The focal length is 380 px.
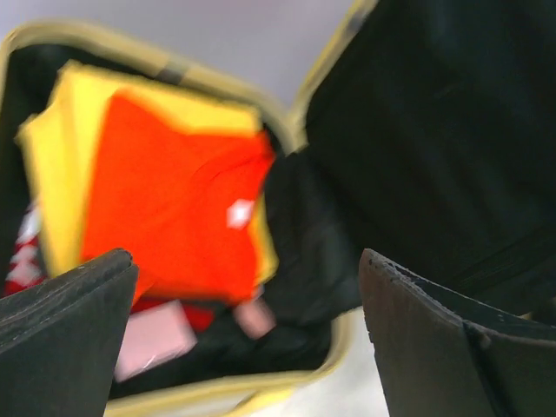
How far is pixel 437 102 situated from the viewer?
0.425 meters

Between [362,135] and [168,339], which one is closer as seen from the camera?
[168,339]

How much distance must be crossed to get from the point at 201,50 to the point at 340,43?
8.51 inches

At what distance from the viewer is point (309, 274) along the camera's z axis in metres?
0.532

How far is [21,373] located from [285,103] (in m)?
0.733

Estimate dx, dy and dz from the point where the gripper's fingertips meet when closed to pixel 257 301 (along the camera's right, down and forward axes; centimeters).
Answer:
(-1.2, 9.9, 32.3)

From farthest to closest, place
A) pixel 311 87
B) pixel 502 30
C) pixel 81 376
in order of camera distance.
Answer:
pixel 311 87 > pixel 502 30 > pixel 81 376

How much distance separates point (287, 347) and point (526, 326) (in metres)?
0.400

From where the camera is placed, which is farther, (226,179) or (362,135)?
(362,135)

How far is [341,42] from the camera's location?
0.576 metres

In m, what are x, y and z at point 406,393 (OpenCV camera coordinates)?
(0.034, 0.050, 0.102)

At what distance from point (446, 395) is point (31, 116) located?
17.79 inches

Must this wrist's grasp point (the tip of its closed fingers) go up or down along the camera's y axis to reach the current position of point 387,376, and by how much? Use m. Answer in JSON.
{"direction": "down", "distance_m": 0.033}

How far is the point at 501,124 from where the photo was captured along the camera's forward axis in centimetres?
36.9

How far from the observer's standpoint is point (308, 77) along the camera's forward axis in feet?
2.216

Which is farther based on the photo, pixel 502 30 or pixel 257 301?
pixel 257 301

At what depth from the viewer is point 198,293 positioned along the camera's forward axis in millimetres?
383

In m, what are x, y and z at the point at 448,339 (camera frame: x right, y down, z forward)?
(0.035, 0.027, 0.079)

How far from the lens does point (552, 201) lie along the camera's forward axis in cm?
33.7

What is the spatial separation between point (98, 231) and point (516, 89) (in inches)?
15.95

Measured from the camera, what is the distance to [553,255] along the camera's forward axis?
0.336m

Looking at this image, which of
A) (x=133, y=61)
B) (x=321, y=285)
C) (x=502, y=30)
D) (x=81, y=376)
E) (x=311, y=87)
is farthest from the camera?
(x=311, y=87)

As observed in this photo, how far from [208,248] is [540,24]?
36.8 cm

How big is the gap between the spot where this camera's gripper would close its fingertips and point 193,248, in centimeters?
24.7

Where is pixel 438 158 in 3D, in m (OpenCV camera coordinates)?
(0.177, -0.055, 0.426)

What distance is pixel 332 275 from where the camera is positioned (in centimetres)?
52.1

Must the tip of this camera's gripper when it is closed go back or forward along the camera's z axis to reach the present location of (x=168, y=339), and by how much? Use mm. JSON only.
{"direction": "forward", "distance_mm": 219}
